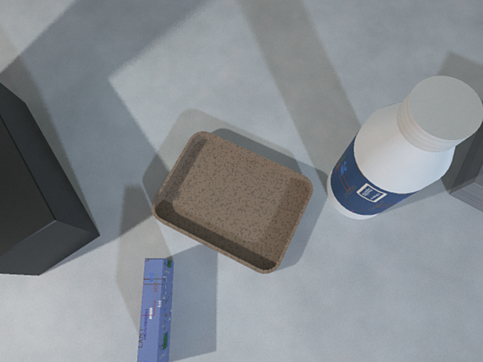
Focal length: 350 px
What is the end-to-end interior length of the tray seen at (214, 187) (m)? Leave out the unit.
0.10
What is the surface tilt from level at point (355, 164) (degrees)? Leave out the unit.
90
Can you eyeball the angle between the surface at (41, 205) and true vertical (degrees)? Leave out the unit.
89
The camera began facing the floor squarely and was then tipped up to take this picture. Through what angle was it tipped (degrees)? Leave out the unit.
17
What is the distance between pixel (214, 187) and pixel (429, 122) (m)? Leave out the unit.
0.16
